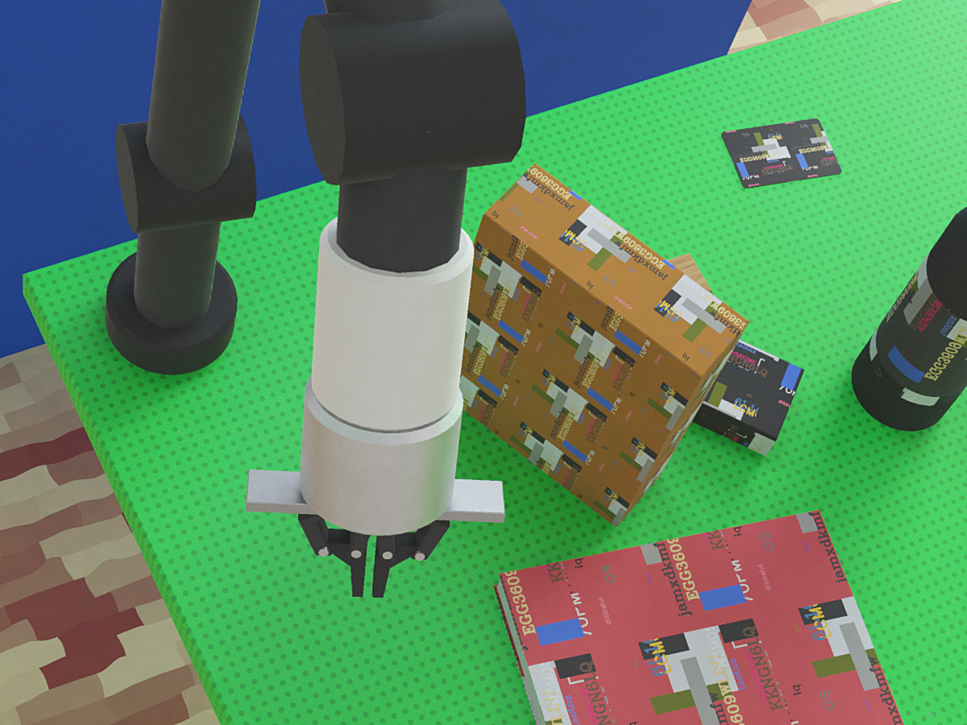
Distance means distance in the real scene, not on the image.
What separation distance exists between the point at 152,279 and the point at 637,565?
0.37m

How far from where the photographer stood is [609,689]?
131.9 centimetres

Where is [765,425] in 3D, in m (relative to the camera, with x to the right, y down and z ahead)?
(0.198, 0.044, 1.432)

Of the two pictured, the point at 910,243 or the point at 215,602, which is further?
the point at 910,243

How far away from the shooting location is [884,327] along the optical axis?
4.728ft

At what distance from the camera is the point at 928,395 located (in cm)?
144.0

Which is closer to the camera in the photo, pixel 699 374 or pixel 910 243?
pixel 699 374

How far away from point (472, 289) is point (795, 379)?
27.7 cm

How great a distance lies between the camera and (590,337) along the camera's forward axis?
126.6 centimetres

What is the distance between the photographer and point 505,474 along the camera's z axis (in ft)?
4.61

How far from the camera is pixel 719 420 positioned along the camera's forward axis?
144.0 cm

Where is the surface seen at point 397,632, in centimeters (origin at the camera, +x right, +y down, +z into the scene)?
(-5.6, 17.7, 133.3)

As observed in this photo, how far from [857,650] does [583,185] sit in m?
0.41

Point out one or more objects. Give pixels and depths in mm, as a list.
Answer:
- box (586,344): 1273 mm

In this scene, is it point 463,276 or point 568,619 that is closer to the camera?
point 463,276

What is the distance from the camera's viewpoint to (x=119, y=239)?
79.74 inches

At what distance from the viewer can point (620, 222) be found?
1531 millimetres

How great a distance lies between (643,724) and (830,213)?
1.528ft
